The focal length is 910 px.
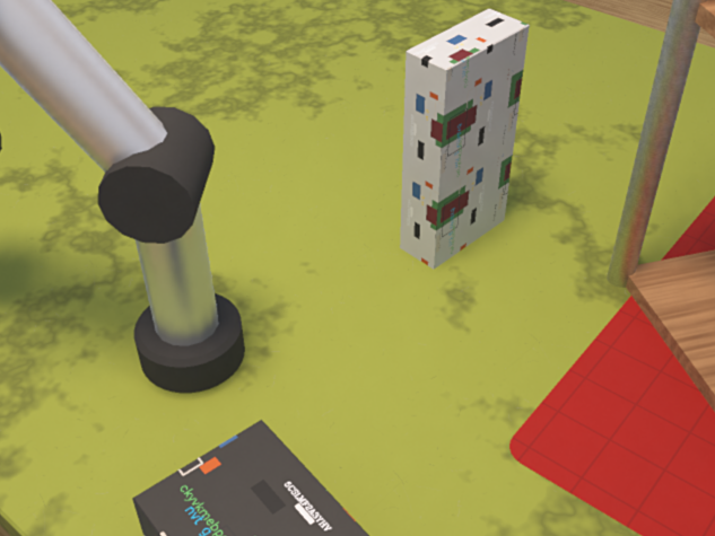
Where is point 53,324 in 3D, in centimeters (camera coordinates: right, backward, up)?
(-23.1, -68.2, -4.3)

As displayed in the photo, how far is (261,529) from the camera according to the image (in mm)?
505

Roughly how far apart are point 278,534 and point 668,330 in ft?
1.063

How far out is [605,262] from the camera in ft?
2.392

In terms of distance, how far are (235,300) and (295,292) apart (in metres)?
0.047

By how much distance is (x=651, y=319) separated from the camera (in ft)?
2.222

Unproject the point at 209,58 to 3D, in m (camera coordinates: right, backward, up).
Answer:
(-0.161, -0.982, 0.229)

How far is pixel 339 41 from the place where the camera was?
1007 millimetres

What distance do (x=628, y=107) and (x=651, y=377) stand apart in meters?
0.354

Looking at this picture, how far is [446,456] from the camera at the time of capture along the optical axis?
0.590 m

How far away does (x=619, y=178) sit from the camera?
811mm

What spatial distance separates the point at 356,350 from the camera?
66.0 centimetres

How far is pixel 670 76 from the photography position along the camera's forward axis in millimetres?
584

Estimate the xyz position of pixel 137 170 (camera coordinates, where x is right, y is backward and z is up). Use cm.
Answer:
(-12.4, -50.7, 5.5)

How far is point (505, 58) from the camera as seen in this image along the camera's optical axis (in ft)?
2.126

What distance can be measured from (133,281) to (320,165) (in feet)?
0.696
